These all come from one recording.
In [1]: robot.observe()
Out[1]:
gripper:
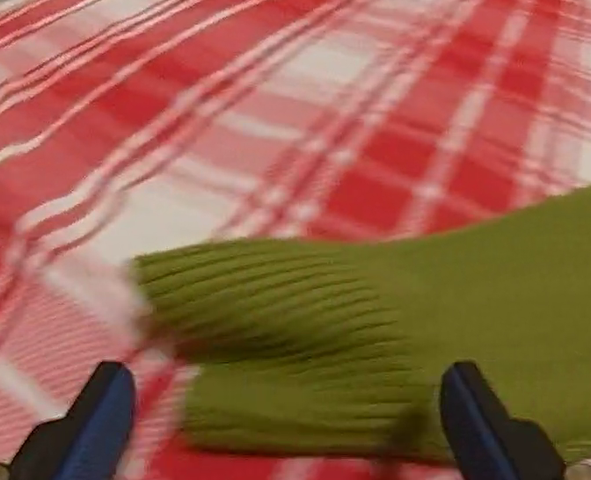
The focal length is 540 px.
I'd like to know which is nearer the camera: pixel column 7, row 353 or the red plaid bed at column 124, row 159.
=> Pixel column 7, row 353.
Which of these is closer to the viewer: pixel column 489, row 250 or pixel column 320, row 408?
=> Pixel column 320, row 408.
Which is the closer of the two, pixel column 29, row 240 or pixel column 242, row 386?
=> Pixel column 242, row 386.
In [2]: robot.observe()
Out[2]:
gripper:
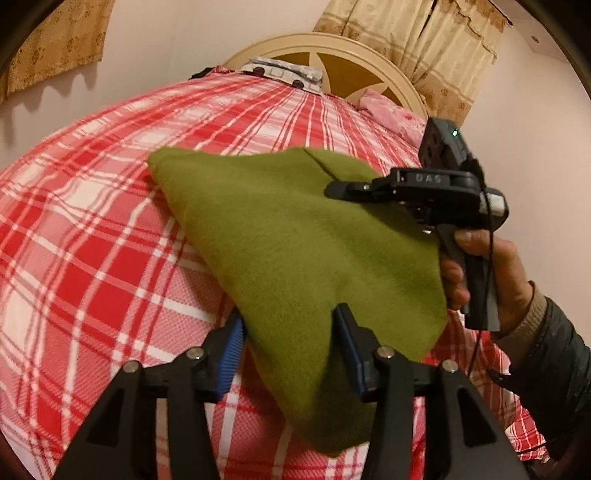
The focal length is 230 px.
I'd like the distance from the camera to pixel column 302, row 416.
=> 0.091 m.
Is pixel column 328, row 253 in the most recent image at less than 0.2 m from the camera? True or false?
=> True.
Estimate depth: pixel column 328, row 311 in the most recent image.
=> 0.115 m.
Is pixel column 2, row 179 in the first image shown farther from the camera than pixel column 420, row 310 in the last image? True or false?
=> True.
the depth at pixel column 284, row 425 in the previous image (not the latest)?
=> 0.139 m.
